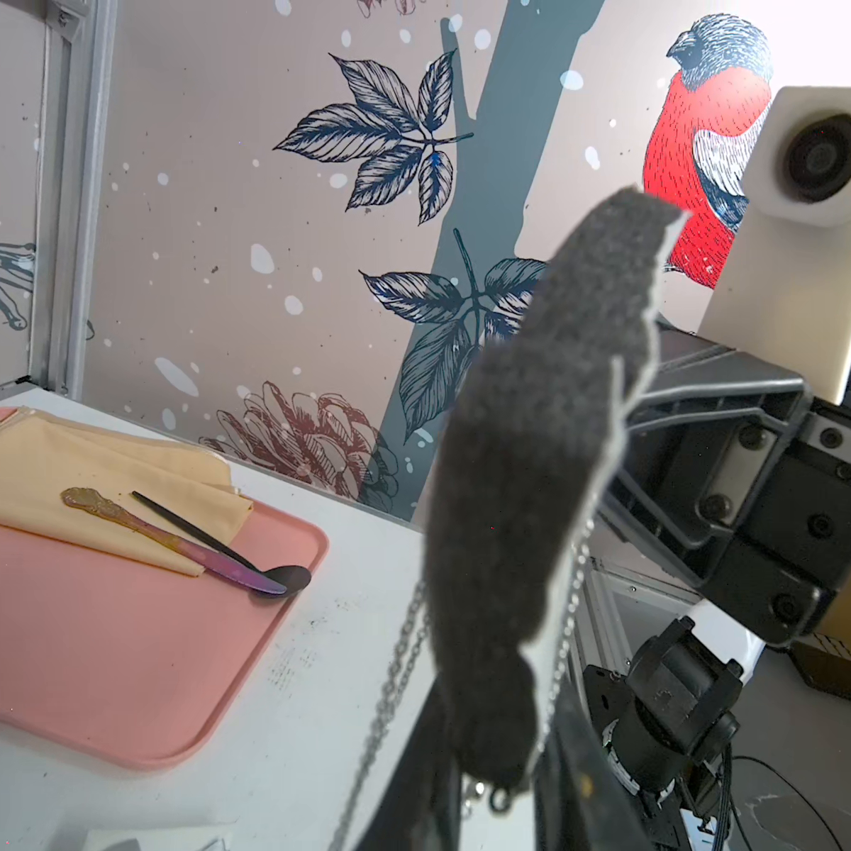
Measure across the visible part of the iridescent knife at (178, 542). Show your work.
True size ≈ 23.6 cm
Endpoints: (65, 490), (287, 593)
Apparent size = √((287 - 65)² + (593 - 490)²) = 245 px
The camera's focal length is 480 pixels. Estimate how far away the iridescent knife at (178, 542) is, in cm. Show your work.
Depth = focal length · true size / apparent size = 480 · 23.6 / 245 = 46.2 cm
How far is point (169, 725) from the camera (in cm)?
34.0
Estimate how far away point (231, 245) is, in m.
0.595
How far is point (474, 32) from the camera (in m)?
0.514
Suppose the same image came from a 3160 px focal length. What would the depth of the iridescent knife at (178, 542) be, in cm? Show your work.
Depth = focal length · true size / apparent size = 3160 · 23.6 / 245 = 304.4 cm
